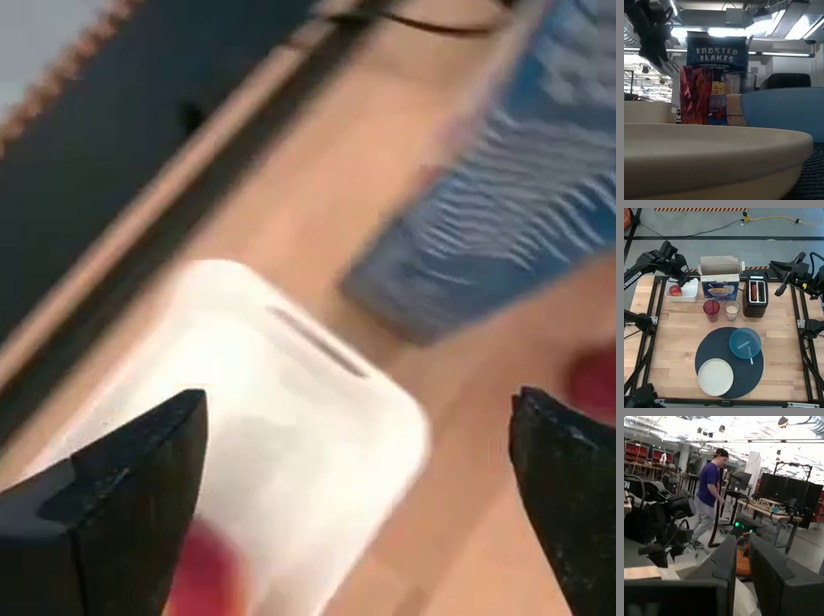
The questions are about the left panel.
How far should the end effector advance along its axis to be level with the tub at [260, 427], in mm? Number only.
178

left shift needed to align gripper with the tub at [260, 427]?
Yes

